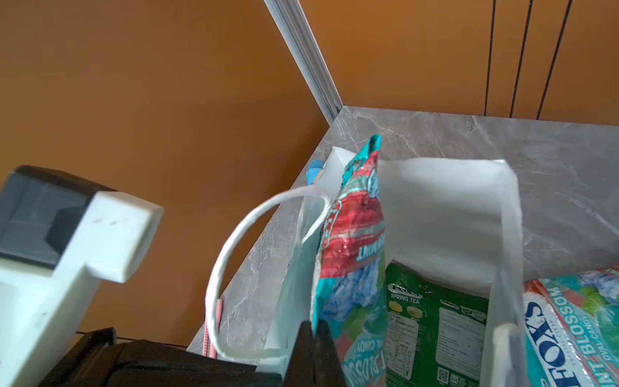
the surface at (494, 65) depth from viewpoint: 371 mm
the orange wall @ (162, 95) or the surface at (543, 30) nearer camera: the surface at (543, 30)
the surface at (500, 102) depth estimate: 410 mm
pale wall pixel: no pale wall in this image
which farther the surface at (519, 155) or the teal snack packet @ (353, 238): the surface at (519, 155)
